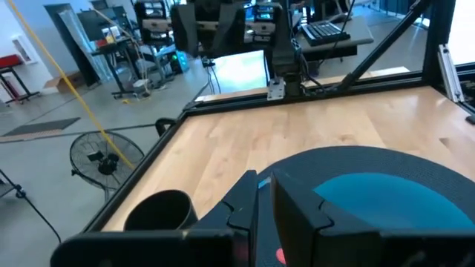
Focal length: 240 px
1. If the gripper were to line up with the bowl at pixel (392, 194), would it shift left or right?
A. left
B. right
B
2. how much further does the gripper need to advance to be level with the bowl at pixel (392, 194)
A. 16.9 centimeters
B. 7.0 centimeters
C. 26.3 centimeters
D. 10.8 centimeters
A
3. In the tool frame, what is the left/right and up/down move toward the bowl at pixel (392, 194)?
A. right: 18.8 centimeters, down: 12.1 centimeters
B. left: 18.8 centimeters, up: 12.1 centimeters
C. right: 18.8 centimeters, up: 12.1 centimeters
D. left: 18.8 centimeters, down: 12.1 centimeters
A
